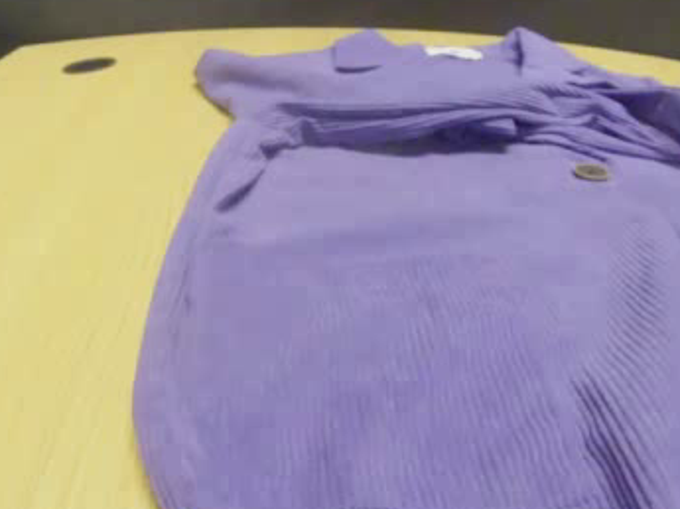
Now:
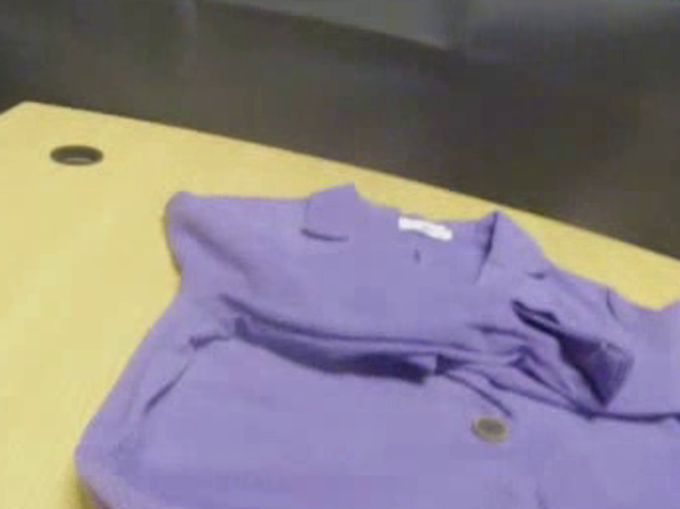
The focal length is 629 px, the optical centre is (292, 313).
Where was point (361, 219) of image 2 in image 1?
[390, 53]
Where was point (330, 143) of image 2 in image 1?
[332, 12]
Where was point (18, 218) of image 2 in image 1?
[41, 122]
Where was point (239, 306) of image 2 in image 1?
[300, 110]
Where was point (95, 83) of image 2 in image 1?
[87, 13]
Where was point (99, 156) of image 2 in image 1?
[111, 61]
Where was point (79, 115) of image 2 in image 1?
[79, 42]
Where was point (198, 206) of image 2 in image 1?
[229, 58]
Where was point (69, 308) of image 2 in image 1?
[131, 158]
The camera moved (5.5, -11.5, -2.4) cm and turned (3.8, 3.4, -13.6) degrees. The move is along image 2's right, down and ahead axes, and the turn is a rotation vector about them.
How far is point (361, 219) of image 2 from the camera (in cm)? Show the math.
In image 1: (390, 53)
Lens distortion: too large to triangulate
Depth ≈ 60.6 cm
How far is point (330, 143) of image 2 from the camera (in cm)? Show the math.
In image 1: (332, 12)
Lens distortion: too large to triangulate
Depth ≈ 76.4 cm
